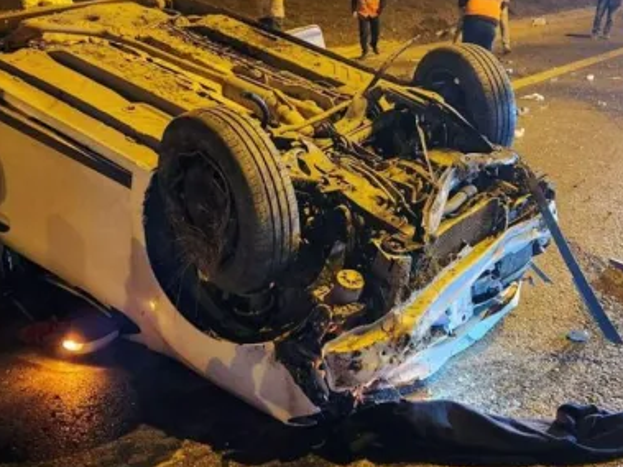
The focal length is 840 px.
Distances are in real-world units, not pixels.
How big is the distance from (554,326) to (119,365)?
2.19 metres

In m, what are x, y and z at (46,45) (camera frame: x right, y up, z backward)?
(-1.45, 1.03, -4.59)

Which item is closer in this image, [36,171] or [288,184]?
[288,184]

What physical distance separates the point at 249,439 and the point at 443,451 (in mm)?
777

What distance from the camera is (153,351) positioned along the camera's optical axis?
12.5 ft

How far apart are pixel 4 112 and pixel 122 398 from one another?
1394mm

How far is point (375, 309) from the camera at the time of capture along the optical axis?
311 cm

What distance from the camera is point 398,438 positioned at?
10.9ft

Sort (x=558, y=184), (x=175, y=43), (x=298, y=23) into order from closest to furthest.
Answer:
1. (x=175, y=43)
2. (x=558, y=184)
3. (x=298, y=23)

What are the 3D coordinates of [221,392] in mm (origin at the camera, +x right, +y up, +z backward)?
(-398, -699, -3714)

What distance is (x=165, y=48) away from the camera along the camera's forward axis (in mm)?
4768

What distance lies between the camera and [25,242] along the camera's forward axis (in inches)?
152

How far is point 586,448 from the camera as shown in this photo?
323cm

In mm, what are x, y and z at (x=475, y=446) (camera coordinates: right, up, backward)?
(637, -824, -3250)

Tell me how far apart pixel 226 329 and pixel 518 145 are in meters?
4.77

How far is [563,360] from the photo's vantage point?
397 centimetres

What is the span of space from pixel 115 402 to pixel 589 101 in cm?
735

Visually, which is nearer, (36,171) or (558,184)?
(36,171)

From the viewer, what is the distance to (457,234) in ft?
11.2

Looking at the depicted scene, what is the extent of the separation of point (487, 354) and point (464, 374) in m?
0.23

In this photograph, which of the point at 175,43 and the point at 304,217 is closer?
the point at 304,217

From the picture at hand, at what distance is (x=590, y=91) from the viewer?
1003 centimetres

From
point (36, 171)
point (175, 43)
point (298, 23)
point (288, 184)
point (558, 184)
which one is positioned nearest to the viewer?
point (288, 184)
